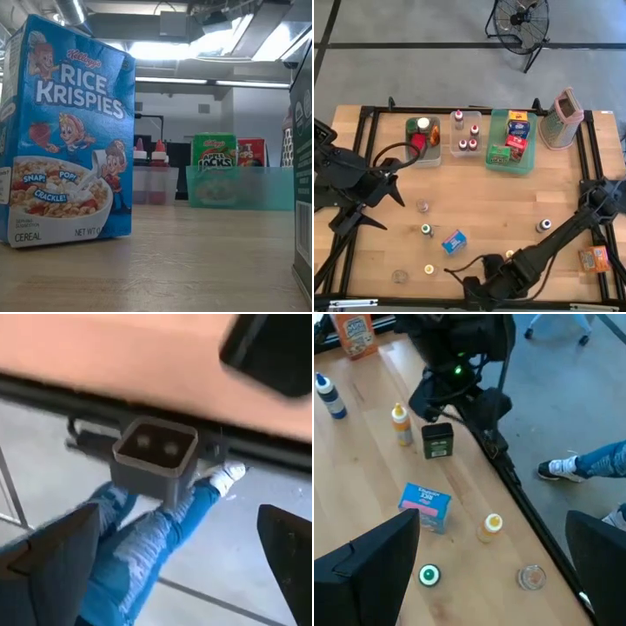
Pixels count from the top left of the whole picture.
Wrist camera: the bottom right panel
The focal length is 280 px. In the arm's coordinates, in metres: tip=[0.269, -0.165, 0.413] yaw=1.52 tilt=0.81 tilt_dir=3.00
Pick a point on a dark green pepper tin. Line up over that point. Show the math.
Dark green pepper tin: pixel (438, 441)
Going straight down, the gripper lands at: (452, 591)
Error right in the picture ≈ -0.032 m
Error up in the picture ≈ 0.256 m
Picture right, in the arm's axes = (cos(yaw), sin(yaw)) = (cos(1.52), sin(1.52)) = (0.051, 0.999)
Picture up, in the arm's axes = (-sin(yaw), cos(yaw)) = (-0.999, 0.051)
Move = error right × picture right + error up × picture up = -0.032 × (0.051, 0.999) + 0.256 × (-0.999, 0.051) = (-0.257, -0.019) m
Target = tip + move = (0.269, -0.165) + (-0.257, -0.019) = (0.012, -0.184) m
Distance to move = √((-0.257)² + (-0.019)²) = 0.258 m
Lined up to begin with (within 0.02 m)? 0.258 ≥ 0.02, so no
